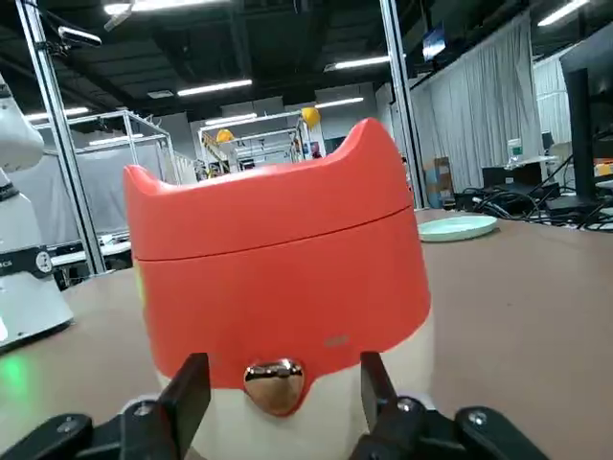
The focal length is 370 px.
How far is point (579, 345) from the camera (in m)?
0.306
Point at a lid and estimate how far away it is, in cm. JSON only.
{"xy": [280, 203], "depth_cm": 15.9}
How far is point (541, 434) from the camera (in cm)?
22.0
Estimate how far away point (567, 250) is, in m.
0.562
